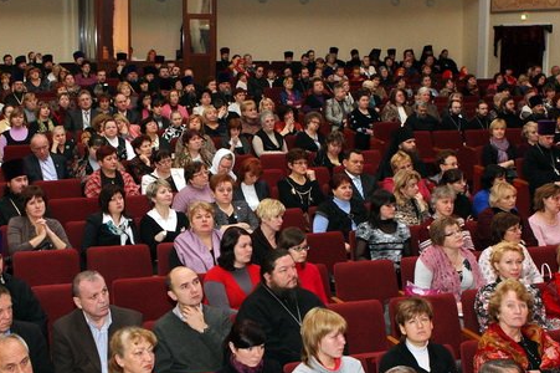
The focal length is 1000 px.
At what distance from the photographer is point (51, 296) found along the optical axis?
19.4 ft

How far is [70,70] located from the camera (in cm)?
1722

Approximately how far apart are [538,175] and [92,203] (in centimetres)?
441

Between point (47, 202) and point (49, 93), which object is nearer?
point (47, 202)

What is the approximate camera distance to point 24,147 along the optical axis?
10.3 metres

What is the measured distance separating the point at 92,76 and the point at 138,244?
9463 millimetres

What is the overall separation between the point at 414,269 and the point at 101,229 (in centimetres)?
227

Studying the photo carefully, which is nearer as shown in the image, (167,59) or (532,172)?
(532,172)

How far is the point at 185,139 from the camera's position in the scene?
9276 mm

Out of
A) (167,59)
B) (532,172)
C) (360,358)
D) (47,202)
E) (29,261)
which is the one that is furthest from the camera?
(167,59)

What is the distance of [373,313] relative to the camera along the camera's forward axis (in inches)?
231

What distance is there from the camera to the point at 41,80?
15823 millimetres

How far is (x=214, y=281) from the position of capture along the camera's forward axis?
5998 mm

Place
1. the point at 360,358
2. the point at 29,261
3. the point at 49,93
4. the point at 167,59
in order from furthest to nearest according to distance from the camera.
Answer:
the point at 167,59 > the point at 49,93 > the point at 29,261 > the point at 360,358

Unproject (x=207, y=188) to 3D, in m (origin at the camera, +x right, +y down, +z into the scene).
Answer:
(-0.57, 0.02, 7.97)

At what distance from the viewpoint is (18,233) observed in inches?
275

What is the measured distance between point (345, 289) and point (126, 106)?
5.83m

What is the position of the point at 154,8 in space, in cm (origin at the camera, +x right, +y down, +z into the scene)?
(-243, -345, 1945)

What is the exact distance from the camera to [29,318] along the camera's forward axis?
551 cm

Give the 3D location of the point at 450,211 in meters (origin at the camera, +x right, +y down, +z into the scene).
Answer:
(1.23, 0.18, 7.25)

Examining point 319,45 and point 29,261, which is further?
point 319,45

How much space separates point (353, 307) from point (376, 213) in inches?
63.8

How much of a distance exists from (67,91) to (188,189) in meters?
5.19
